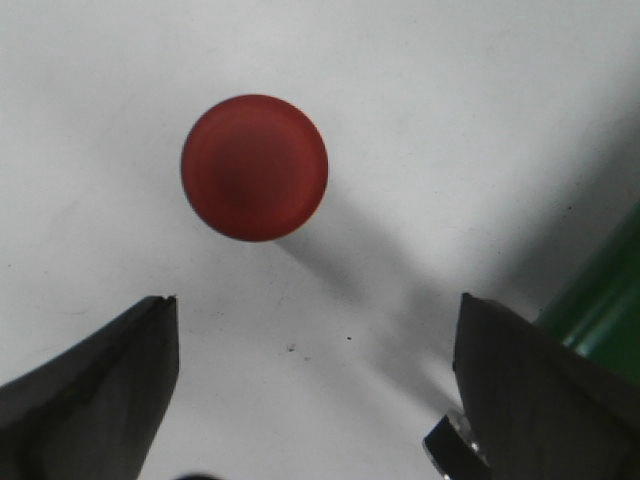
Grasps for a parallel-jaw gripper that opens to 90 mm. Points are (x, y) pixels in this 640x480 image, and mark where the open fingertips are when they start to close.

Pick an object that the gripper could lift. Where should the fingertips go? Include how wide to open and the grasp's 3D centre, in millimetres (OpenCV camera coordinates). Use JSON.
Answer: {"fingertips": [[257, 71], [261, 264]], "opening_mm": 61, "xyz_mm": [-19, -15, 156]}

